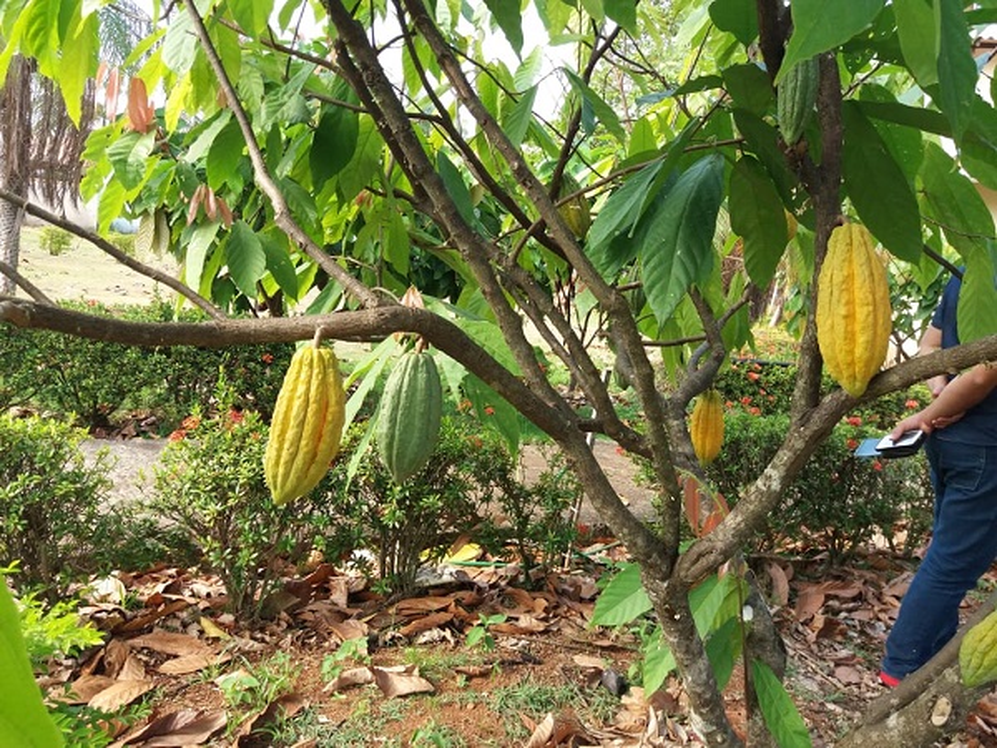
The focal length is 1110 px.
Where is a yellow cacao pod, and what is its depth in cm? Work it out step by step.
Location: (853, 308)
Opposite edges: (851, 223), (854, 396)
Apparent span = √((854 - 851)² + (396 - 223)²) = 173 px
Physical span ≈ 20.1 cm
Depth = focal length × physical span / apparent span = 1110 × 20.1 / 173 = 129.0 cm
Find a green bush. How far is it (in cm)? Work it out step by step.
Location: (447, 504)
Opposite edges: (331, 507), (574, 497)
Apparent span = √((574 - 331)² + (507 - 497)²) = 243 px
Physical span ≈ 67.9 cm
Depth = focal length × physical span / apparent span = 1110 × 67.9 / 243 = 310.2 cm
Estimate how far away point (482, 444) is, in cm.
320.2
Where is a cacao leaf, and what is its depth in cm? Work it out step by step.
Location: (682, 236)
Opposite edges: (655, 316), (712, 155)
Apparent span = √((712 - 655)² + (316 - 155)²) = 171 px
Physical span ≈ 21.5 cm
Depth = focal length × physical span / apparent span = 1110 × 21.5 / 171 = 139.6 cm
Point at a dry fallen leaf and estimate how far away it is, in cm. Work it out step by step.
Location: (171, 644)
Opposite edges: (132, 640), (210, 649)
Apparent span = √((210 - 132)² + (649 - 640)²) = 79 px
Physical span ≈ 18.7 cm
Depth = focal length × physical span / apparent span = 1110 × 18.7 / 79 = 262.7 cm
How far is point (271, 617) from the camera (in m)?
2.86
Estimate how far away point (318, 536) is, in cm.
291.8
